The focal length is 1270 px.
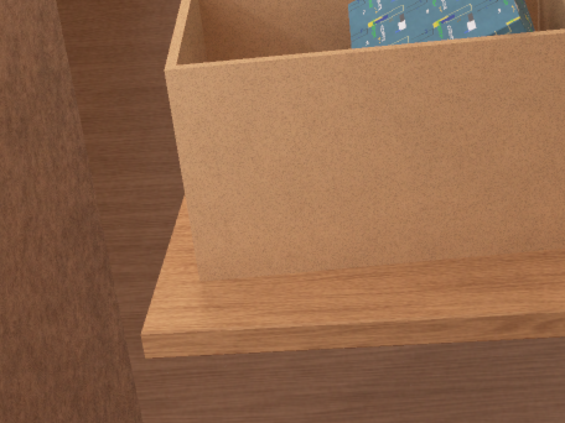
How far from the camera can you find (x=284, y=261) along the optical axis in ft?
3.999

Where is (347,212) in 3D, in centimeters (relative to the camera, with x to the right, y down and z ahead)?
(6.1, 0.1, 119.2)

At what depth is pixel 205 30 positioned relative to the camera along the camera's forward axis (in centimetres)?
137.3

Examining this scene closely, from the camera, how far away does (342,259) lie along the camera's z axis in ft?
3.993

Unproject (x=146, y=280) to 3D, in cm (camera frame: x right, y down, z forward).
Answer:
(-31.1, 15.8, 293.9)

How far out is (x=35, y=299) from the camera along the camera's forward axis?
160.9cm

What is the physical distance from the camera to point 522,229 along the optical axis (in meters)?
1.199

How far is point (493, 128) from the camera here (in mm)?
1149

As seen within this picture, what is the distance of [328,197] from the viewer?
118.5 centimetres

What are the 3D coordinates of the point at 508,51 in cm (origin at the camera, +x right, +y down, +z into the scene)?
(20.0, -14.2, 111.4)

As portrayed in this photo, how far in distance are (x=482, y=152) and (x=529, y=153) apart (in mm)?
44

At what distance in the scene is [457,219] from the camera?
3.921ft

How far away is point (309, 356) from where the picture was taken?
2595 millimetres

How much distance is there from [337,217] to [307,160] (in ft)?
0.216
